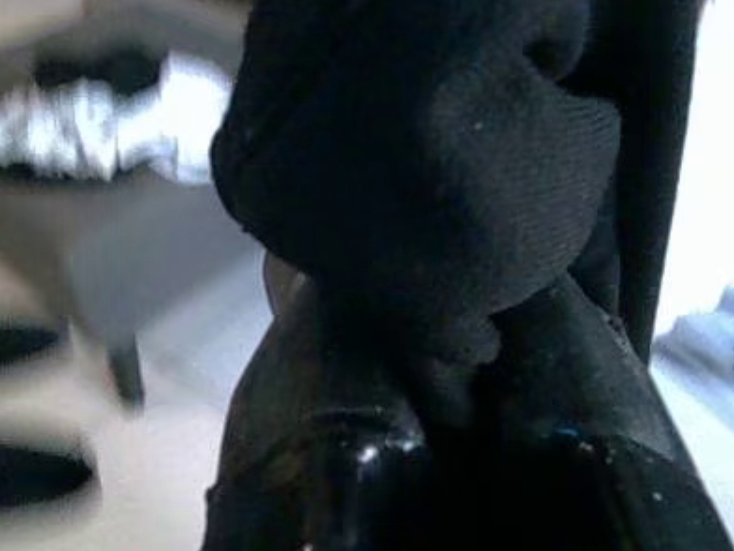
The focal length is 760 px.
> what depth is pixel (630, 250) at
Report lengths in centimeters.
Around 8.6 cm.
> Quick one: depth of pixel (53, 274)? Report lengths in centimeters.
It's roughly 83.9 cm from the lens.
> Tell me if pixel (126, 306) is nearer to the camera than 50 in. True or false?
true
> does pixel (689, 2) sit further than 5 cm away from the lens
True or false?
true
